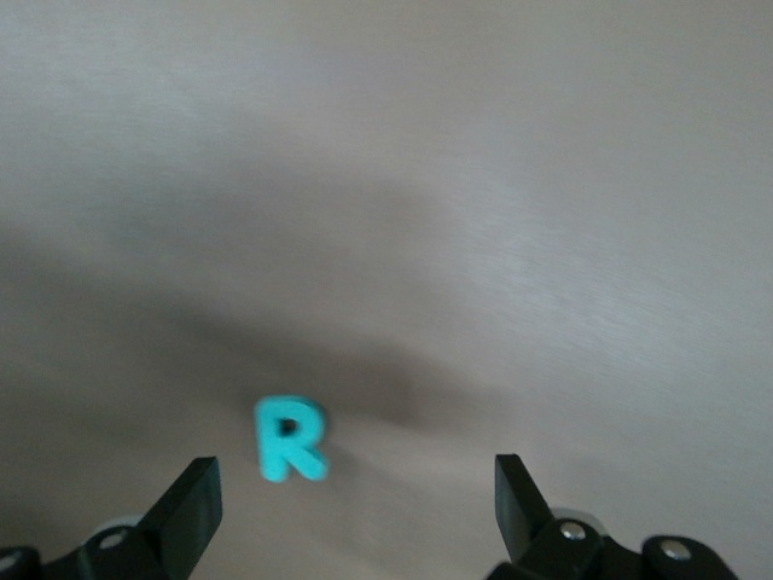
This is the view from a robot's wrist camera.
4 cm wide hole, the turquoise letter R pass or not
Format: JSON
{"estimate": true}
